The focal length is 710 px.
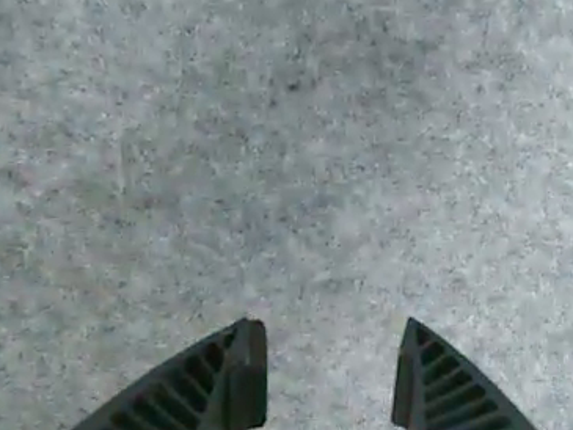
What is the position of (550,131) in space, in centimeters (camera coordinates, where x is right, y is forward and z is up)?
(8.9, 23.5, 2.8)

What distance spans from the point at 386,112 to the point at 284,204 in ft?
0.144

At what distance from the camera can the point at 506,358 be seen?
0.773 feet

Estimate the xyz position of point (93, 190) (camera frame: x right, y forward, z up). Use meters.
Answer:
(-0.055, 0.205, 0.007)

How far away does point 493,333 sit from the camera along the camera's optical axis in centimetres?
23.4

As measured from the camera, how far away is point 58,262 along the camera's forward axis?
0.204 m

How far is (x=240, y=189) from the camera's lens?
0.214 m

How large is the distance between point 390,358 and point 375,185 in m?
0.056

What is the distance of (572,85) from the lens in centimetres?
23.6

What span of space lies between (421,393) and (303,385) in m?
0.114

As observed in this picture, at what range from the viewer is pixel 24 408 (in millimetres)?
203

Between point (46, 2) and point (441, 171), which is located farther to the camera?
point (441, 171)

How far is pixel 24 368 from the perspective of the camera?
20.3 cm

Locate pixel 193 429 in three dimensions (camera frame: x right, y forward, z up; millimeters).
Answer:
(-14, 104, -32)

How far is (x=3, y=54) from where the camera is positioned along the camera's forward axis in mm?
198

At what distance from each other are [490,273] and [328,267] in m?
0.056

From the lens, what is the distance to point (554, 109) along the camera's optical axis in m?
0.235

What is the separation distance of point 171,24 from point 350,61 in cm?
5.5

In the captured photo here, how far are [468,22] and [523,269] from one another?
8.3 centimetres

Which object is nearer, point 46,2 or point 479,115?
point 46,2

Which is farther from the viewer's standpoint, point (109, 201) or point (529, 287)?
point (529, 287)
